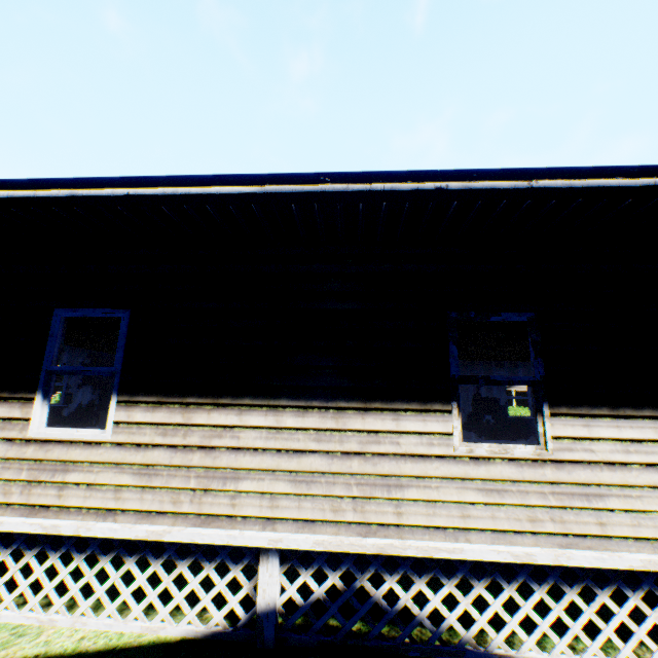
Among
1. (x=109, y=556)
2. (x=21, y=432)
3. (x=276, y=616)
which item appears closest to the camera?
(x=276, y=616)

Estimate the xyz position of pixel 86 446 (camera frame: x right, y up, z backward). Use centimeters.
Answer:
(-287, -140, -390)

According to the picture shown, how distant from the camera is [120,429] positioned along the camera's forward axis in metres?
3.92

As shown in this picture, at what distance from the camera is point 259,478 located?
12.1ft

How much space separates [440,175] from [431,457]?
2856mm

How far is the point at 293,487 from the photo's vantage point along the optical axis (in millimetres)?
3648

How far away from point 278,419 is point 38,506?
2.93m

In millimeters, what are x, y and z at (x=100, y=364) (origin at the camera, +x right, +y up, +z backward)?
(-9800, -1519, -14094)

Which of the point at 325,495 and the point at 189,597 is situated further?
the point at 189,597

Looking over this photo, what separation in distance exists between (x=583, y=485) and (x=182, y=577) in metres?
5.20

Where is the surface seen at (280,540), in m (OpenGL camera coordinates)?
(-0.51, -2.21, -3.45)

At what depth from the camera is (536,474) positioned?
3510mm

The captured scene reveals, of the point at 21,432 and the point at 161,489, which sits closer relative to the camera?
the point at 161,489

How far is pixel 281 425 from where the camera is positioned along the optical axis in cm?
380

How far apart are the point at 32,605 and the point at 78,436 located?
6.02 feet

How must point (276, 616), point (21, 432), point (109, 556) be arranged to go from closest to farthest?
point (276, 616) < point (109, 556) < point (21, 432)

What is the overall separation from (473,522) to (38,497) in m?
4.90

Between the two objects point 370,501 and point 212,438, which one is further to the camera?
point 212,438

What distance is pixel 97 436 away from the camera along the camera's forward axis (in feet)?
12.8

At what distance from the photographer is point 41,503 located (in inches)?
150

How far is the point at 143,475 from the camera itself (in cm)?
379

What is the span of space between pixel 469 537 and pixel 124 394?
4.22 metres
